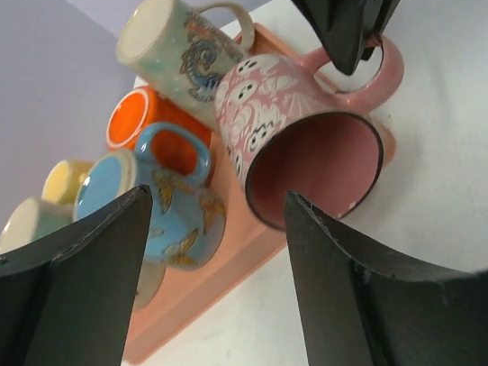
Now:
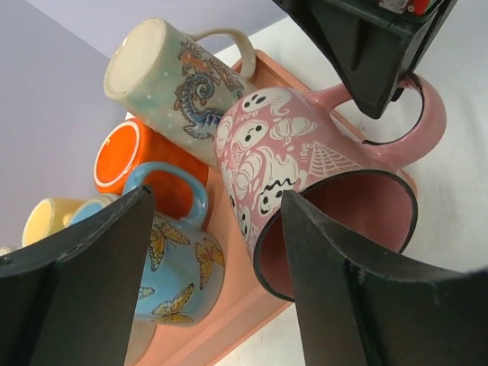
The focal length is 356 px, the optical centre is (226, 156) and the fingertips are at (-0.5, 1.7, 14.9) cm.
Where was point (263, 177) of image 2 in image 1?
[252, 123]
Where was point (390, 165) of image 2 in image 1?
[358, 110]
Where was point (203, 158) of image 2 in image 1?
[206, 120]
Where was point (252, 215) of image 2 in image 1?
[243, 155]
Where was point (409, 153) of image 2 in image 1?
[372, 99]
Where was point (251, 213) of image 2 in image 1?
[243, 153]
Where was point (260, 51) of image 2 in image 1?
[259, 24]
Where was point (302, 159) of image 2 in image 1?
[283, 106]
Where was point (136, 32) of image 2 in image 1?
[146, 3]
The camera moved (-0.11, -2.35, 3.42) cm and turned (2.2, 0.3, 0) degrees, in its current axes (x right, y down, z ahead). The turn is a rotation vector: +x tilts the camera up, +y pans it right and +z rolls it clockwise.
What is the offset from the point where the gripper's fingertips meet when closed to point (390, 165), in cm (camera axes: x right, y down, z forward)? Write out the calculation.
In image 1: (358, 110)
Lens distortion: small
Corrected for the turn = (358, 110) rotated by (-2.2, -0.3, 0) degrees = (355, 124)
Disparity in y = 124 - 165 = -41 px
Pixels from centre = 124 - 156 = -32 px
Depth = (focal length · move down - pixels from centre · move ahead) / disparity = (356 · (-2.35) - (-32) · 3.42) / (-41) = (-836.6 - (-109.44)) / (-41) = -727.16 / (-41) = 17.7 cm
Right of the camera = (x - centre x) · depth / focal length = (390 - 226) · 17.7 / 356 = 8.2 cm
Down from the camera = (y - centre y) · depth / focal length = (165 - 156) · 17.7 / 356 = 0.4 cm
Offset = (right, down, depth) - fingertips = (8.2, 0.4, 17.7) - (-0.5, 1.7, 14.9) = (8.7, -1.3, 2.8) cm
If I closed now, would that point be between the fingertips? no
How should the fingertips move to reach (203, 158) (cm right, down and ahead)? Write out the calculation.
In image 1: (206, 120)
Lens distortion: small
Corrected for the turn = (206, 120) rotated by (-2.2, -0.3, 0) degrees = (204, 134)
Disparity in y = 134 - 158 = -24 px
Pixels from centre = 134 - 156 = -22 px
Depth = (focal length · move down - pixels from centre · move ahead) / disparity = (356 · (-2.35) - (-22) · 3.42) / (-24) = (-836.6 - (-75.24)) / (-24) = -761.36 / (-24) = 31.7 cm
Right of the camera = (x - centre x) · depth / focal length = (203 - 226) · 31.7 / 356 = -2.0 cm
Down from the camera = (y - centre y) · depth / focal length = (158 - 156) · 31.7 / 356 = 0.2 cm
Offset = (right, down, depth) - fingertips = (-2.0, 0.2, 31.7) - (-0.5, 1.7, 14.9) = (-1.5, -1.5, 16.8) cm
If I closed now, would that point be between the fingertips? no
